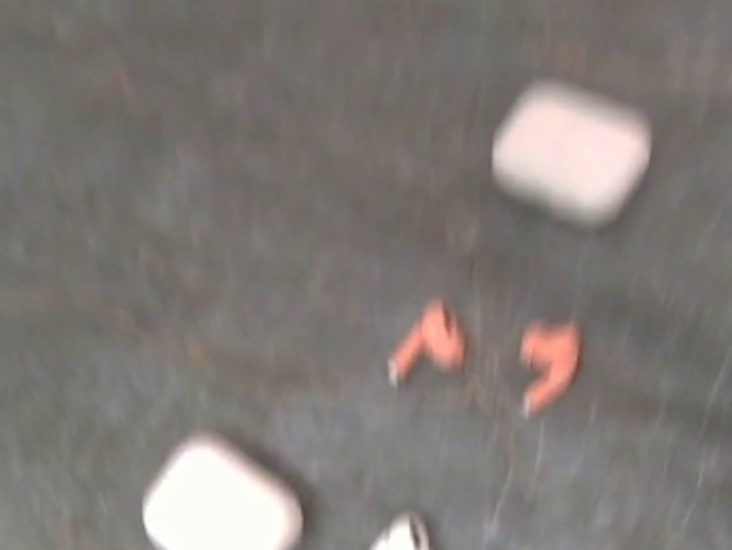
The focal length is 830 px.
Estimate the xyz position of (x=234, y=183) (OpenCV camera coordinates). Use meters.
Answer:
(-0.061, -0.042, 0.399)

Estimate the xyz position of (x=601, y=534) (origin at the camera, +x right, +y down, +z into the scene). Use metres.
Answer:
(0.081, 0.088, 0.272)

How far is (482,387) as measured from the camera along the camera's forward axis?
1.022ft

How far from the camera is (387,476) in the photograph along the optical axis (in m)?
0.31

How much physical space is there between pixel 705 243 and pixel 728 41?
0.10 meters

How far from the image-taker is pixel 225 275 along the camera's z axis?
0.37 m

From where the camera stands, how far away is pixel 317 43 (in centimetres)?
42.7

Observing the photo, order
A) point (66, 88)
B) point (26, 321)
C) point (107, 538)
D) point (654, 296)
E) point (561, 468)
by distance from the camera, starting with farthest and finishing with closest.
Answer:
1. point (66, 88)
2. point (26, 321)
3. point (107, 538)
4. point (654, 296)
5. point (561, 468)

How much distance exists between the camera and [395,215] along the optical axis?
362mm

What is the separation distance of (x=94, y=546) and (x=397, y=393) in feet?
0.45

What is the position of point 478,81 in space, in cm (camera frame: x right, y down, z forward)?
(5.2, -8.7, 38.4)

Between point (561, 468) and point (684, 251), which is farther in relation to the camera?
point (684, 251)

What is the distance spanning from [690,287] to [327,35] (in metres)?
0.22

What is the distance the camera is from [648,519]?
0.27 metres

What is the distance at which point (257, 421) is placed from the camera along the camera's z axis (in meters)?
0.33

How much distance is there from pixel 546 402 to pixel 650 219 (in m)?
0.09

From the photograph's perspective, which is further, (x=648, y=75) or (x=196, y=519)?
(x=648, y=75)

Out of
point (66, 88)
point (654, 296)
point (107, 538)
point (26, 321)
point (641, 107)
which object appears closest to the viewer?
point (654, 296)

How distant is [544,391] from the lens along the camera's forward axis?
298mm

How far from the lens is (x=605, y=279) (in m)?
0.32

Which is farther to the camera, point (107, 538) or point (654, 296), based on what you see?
point (107, 538)

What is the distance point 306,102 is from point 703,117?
18.2cm
